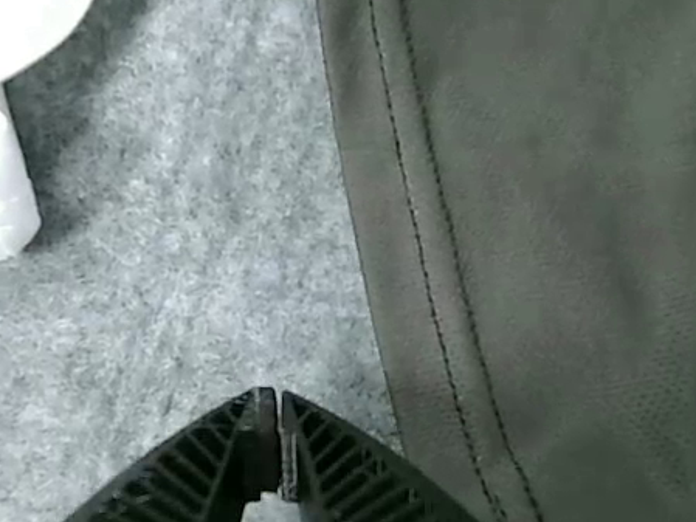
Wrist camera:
[request] Camera-wise, the olive shirt at [569, 209] or the point at [318, 436], which is closer?
[reply] The point at [318, 436]
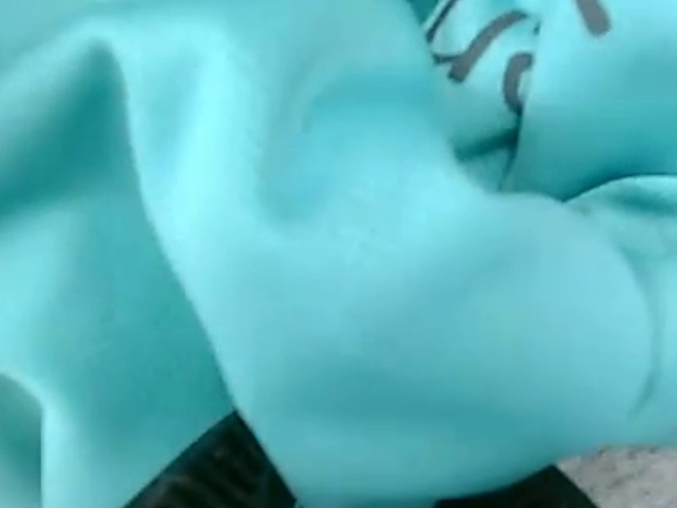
[request] Camera-wise, the point at [29, 442] or the point at [458, 480], which is closer?
[reply] The point at [458, 480]
